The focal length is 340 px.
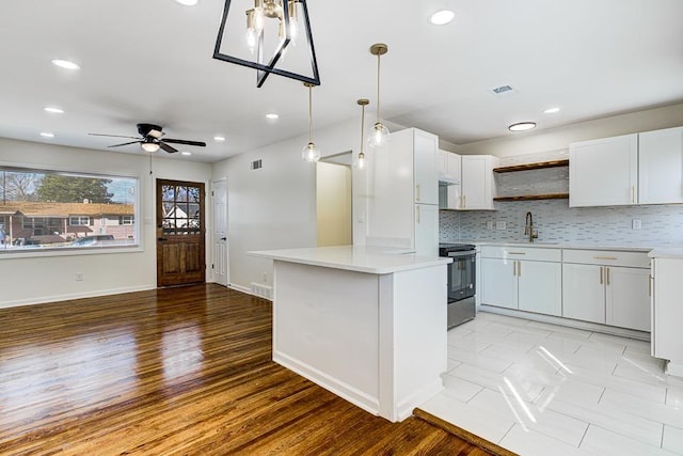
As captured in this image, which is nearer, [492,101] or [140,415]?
[140,415]

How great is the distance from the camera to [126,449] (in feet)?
5.94

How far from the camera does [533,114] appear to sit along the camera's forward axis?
3.88 metres

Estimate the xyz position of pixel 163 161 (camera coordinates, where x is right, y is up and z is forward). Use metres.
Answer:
(-3.29, 1.23, 6.35)

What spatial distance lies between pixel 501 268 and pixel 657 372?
1.87 meters

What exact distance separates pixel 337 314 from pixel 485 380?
1233 mm

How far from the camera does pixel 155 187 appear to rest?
6.29 meters

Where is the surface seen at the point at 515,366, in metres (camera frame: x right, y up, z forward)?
(1.43, -1.14, 2.81)

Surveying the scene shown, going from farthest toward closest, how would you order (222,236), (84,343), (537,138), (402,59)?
(222,236)
(537,138)
(84,343)
(402,59)

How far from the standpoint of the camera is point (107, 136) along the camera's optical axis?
4.48m

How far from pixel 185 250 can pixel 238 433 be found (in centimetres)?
542

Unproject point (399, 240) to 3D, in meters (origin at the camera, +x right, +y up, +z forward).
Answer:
(0.62, -0.14, 3.67)

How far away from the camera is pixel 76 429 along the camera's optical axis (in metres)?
1.99

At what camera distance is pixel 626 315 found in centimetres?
348

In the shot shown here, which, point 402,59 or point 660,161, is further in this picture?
point 660,161

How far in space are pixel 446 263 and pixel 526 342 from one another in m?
1.67

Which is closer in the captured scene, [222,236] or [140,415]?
[140,415]

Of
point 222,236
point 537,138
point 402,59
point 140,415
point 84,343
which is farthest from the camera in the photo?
point 222,236

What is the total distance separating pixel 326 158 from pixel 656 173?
3.57m

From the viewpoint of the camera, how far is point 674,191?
11.2ft

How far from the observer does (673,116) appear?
362 cm

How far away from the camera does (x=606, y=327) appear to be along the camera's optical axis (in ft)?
11.9

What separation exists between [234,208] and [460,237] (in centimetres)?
395
